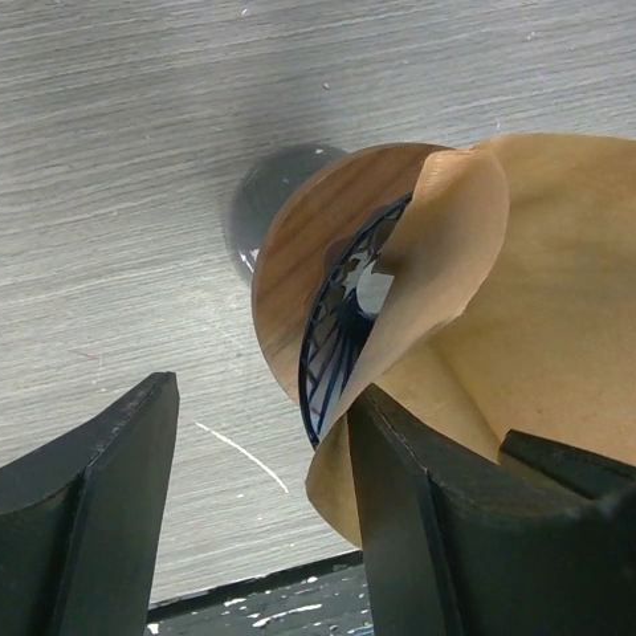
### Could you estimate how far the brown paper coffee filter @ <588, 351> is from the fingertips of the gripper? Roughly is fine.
The gap is 3 inches.

